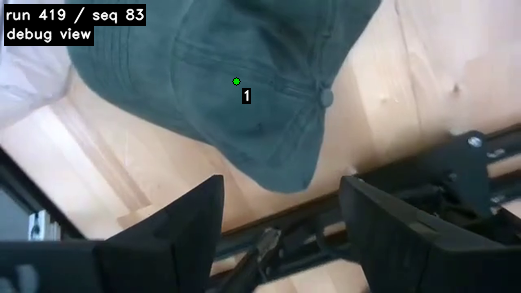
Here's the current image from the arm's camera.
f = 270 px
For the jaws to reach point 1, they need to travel 27mm left, 34mm up and 83mm forward.
